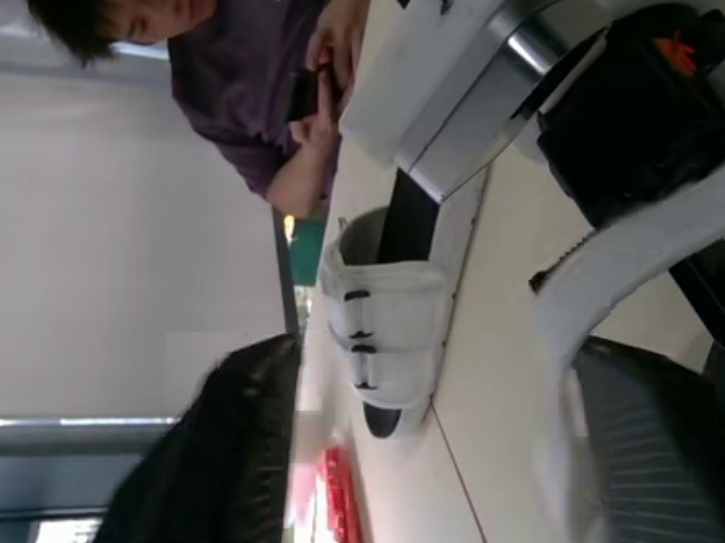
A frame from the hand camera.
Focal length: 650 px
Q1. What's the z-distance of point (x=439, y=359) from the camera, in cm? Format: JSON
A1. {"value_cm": 36.4}

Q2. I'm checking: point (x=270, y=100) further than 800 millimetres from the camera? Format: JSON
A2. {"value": true}

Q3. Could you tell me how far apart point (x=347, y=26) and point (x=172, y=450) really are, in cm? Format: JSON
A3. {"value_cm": 92.0}

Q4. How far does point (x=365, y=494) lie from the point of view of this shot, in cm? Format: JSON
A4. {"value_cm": 50.3}

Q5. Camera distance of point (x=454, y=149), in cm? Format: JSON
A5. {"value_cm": 13.1}

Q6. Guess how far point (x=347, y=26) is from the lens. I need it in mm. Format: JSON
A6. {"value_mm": 916}

